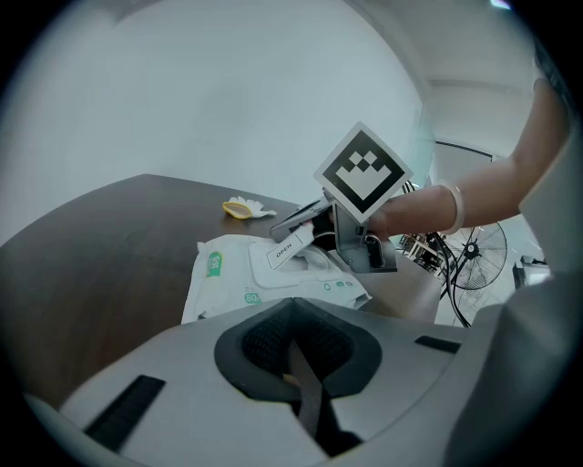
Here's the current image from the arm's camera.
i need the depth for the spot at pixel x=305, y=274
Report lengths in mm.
138 mm.
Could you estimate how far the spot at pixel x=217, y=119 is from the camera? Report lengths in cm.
49.2 cm.
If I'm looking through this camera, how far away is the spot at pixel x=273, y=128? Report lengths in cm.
62.4 cm.
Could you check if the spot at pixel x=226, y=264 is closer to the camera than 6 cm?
No.
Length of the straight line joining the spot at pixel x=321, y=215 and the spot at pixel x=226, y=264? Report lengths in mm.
118 mm.
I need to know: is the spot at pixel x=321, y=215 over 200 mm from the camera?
No.
